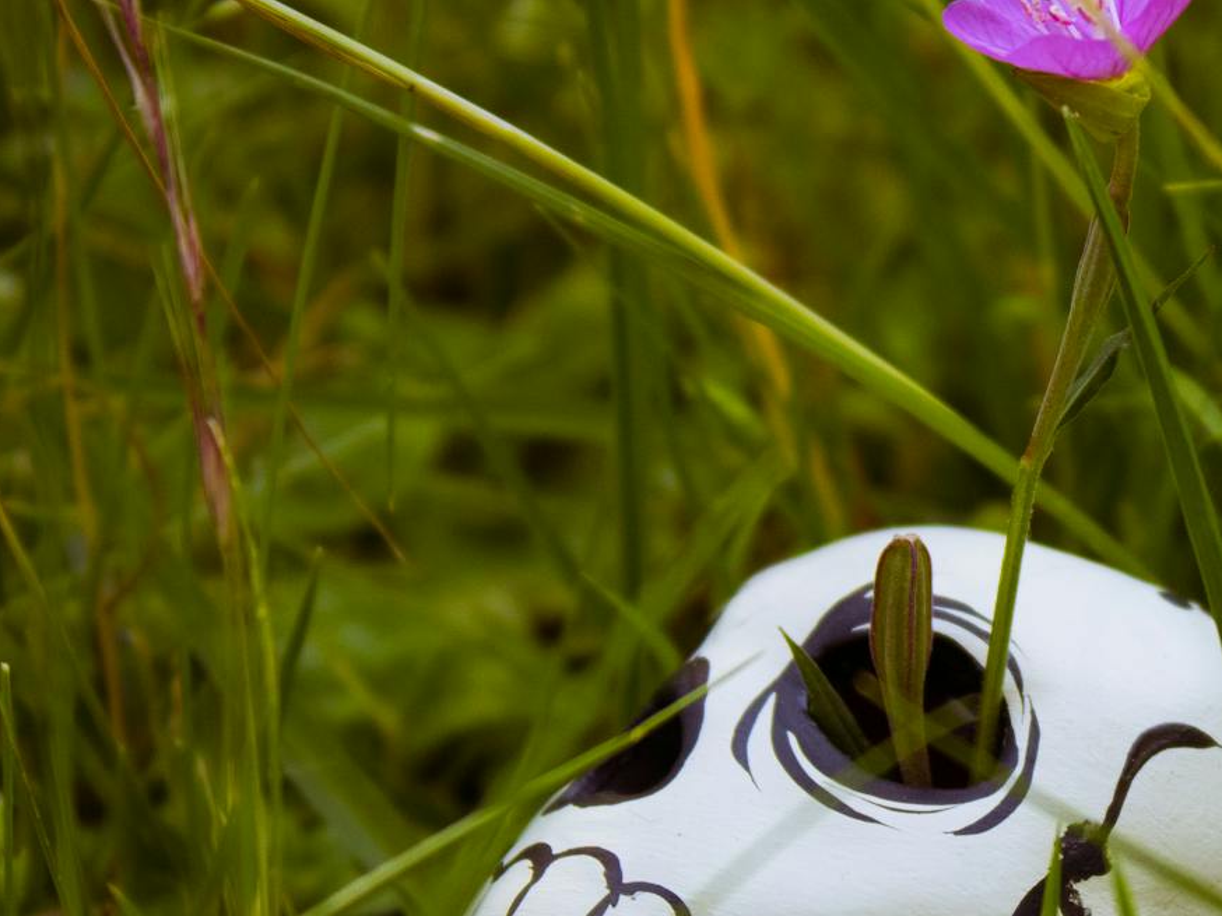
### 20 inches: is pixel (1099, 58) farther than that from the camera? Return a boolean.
false

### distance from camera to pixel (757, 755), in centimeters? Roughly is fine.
It's 28 centimeters away.

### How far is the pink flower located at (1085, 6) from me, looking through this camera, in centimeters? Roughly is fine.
About 26 centimeters from the camera.

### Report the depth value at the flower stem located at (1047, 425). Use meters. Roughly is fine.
Roughly 0.27 meters from the viewpoint.

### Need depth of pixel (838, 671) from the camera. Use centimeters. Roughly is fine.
It's 29 centimeters away.

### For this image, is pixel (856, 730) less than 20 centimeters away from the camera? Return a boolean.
false

